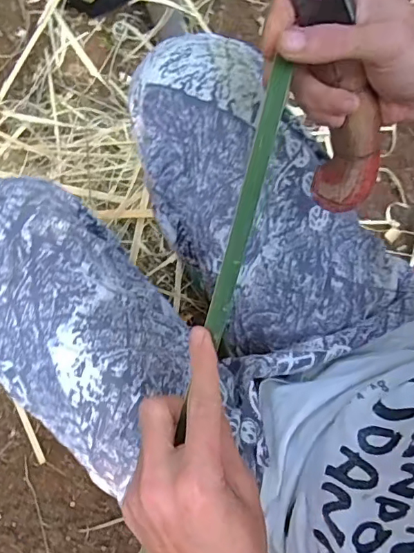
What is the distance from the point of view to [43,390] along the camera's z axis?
34.8cm

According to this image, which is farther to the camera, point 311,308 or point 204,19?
point 204,19

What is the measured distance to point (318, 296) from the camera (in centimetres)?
48.2

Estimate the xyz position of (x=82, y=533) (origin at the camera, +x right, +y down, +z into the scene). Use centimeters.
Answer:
(-17.9, 36.0, 68.0)

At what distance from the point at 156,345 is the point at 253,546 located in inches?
6.14

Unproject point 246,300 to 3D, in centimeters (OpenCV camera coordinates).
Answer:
(3.4, 2.3, 49.5)

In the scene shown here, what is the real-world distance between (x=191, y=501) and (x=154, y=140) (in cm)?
28.7

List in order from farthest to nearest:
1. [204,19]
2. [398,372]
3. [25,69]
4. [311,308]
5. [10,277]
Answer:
1. [204,19]
2. [25,69]
3. [311,308]
4. [398,372]
5. [10,277]

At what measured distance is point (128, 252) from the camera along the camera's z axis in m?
0.81

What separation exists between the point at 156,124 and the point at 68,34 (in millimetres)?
658

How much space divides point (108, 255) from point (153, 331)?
7.1cm

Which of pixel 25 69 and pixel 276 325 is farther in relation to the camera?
pixel 25 69

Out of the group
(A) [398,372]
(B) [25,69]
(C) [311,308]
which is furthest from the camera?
(B) [25,69]

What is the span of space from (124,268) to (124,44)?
728mm

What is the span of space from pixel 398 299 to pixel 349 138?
21.7 cm

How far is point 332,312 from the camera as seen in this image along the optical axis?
0.49 metres

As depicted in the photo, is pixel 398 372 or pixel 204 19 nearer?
pixel 398 372

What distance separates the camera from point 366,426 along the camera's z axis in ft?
1.32

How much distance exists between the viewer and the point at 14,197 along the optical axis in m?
0.32

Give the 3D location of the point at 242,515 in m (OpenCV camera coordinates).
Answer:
(0.017, 0.130, 0.280)

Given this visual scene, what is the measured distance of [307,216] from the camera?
0.45m

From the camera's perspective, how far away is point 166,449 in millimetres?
288

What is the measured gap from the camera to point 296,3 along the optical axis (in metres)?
0.32
